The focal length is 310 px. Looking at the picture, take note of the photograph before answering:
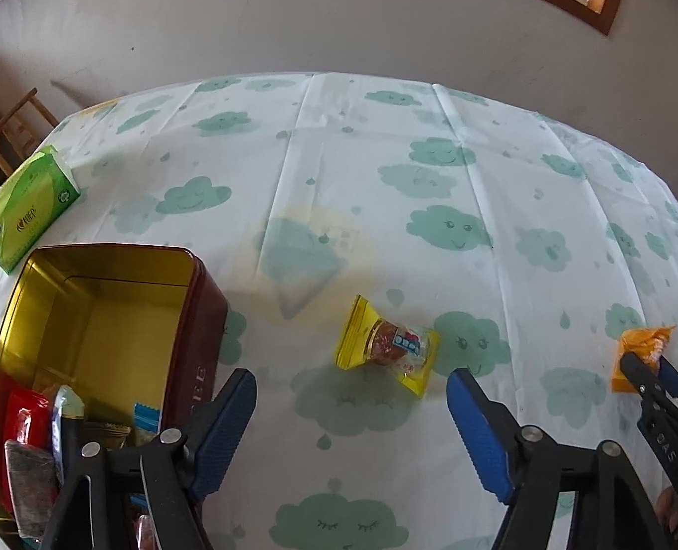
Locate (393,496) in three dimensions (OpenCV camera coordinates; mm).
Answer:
(28, 117, 129)

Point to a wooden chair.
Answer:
(12, 124)

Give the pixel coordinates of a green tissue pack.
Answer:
(32, 211)

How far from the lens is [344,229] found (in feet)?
0.709

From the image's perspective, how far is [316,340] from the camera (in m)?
0.175

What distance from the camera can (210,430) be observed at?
0.073 m

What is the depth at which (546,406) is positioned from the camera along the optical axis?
152mm

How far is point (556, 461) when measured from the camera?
0.053 metres

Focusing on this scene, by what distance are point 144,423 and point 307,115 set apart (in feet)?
1.013

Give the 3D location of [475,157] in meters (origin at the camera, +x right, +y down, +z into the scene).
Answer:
(0.136, -0.120, 0.271)

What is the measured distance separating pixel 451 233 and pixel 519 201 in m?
0.095

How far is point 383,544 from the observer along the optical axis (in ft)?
0.374

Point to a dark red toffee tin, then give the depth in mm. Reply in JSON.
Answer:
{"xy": [206, 332], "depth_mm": 149}

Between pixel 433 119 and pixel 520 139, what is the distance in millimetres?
117

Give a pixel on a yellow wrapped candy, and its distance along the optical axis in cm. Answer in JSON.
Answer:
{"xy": [387, 345], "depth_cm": 15.1}

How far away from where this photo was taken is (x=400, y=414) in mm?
153

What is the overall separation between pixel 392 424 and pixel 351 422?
2.3 cm

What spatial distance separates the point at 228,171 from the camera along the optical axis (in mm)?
248

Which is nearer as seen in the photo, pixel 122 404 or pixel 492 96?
pixel 122 404

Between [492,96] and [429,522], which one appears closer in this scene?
[429,522]

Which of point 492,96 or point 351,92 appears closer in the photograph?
point 351,92
